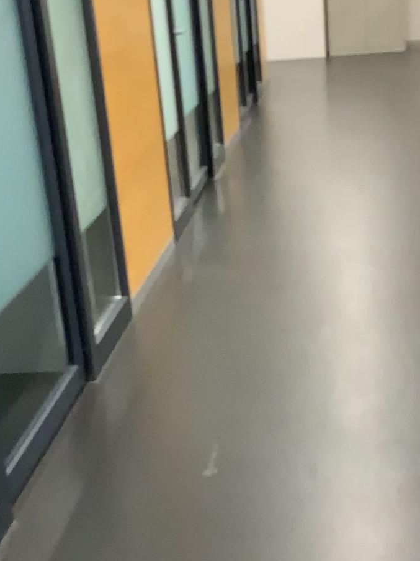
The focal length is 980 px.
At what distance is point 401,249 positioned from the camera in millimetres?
4668

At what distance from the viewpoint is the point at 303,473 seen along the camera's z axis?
280 cm

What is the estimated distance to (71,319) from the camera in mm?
3454

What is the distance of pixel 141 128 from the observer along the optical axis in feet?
14.4

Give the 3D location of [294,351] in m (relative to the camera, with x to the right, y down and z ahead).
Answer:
(0.32, 0.27, 3.63)

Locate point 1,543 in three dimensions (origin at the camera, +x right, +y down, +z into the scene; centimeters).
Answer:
(-54, 69, 258)

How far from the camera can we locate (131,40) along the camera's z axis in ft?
13.6

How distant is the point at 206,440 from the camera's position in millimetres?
3043

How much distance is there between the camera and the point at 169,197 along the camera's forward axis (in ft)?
16.4

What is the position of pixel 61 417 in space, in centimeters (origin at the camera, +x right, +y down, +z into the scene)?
(-49, 45, 326)

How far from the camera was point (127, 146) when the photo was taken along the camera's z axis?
4151mm

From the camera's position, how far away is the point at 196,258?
4.83 m
